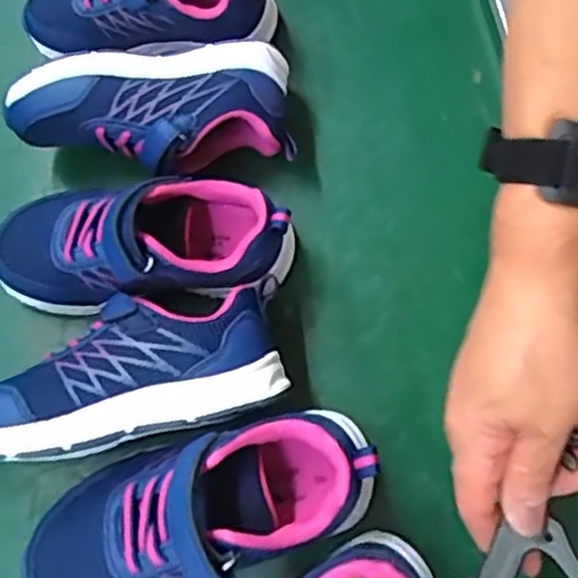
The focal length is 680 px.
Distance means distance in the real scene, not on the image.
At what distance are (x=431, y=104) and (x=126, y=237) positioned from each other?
0.223 meters

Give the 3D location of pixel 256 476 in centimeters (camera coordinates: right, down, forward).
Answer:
(-1.4, 8.8, 36.8)

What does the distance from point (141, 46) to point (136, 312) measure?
0.199 m

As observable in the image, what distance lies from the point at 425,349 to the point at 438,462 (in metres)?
0.062

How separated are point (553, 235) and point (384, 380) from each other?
0.532 ft

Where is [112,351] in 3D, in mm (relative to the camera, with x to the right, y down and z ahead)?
(-87, 27, 369)

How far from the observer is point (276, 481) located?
38.5cm

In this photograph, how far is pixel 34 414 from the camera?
355 mm

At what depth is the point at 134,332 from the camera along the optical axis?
0.371 m

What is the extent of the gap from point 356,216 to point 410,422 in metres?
0.128

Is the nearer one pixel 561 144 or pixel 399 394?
pixel 561 144

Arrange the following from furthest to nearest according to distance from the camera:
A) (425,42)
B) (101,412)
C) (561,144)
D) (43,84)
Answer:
(425,42) > (43,84) > (101,412) > (561,144)

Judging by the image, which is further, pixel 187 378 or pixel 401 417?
pixel 401 417

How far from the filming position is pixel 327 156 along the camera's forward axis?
450mm

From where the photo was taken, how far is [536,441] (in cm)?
29.4

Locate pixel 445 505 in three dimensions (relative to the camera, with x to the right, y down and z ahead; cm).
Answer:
(8.7, 11.3, 39.4)

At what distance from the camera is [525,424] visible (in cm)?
29.1

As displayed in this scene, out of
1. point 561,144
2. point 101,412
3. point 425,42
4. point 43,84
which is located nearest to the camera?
point 561,144

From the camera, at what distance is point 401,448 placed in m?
0.406

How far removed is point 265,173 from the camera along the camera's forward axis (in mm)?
451

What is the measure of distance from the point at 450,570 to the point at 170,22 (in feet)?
1.175

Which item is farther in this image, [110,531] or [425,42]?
[425,42]

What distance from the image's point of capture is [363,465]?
340mm
